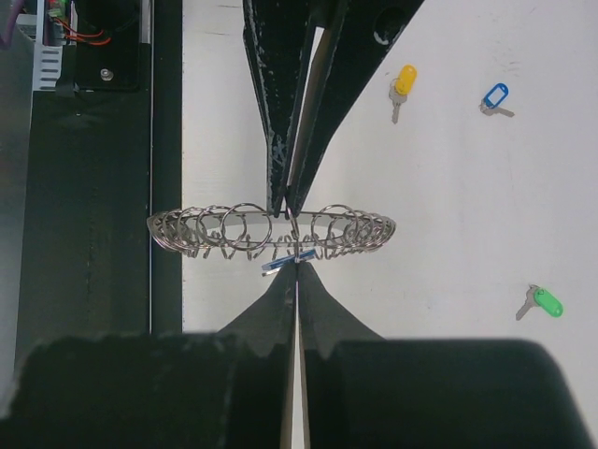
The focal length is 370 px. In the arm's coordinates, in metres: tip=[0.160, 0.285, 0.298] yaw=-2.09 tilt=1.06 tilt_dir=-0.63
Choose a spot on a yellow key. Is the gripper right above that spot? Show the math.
Yellow key: at (407, 75)
Where the gripper would land: (255, 284)
Error right in the image ≈ 0.199 m
Error up in the image ≈ 0.280 m
Image right, in the arm's axes = (cos(yaw), sin(yaw)) = (cos(-2.09), sin(-2.09)) = (-0.496, -0.868)
Image up, in the arm's axes = (-sin(yaw), cos(yaw)) = (0.868, -0.496)
Move = error right × image right + error up × image up = 0.199 × (-0.496, -0.868) + 0.280 × (0.868, -0.496) = (0.144, -0.312) m
Target = tip + move = (0.160, 0.285) + (0.144, -0.312) = (0.304, -0.027) m
Length of the move = √(0.144² + (-0.312)²) = 0.344 m
Lined up (within 0.02 m)? 0.344 ≥ 0.02, so no
